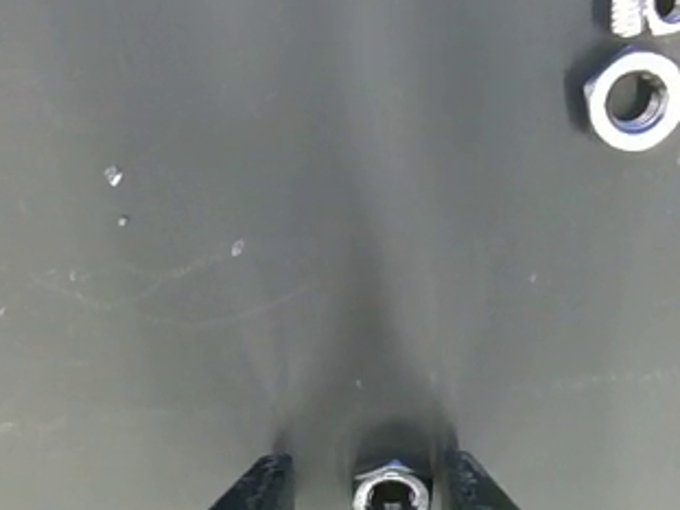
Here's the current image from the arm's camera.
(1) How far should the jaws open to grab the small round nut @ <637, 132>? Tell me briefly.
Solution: The small round nut @ <637, 132> has a width of 0.6in.
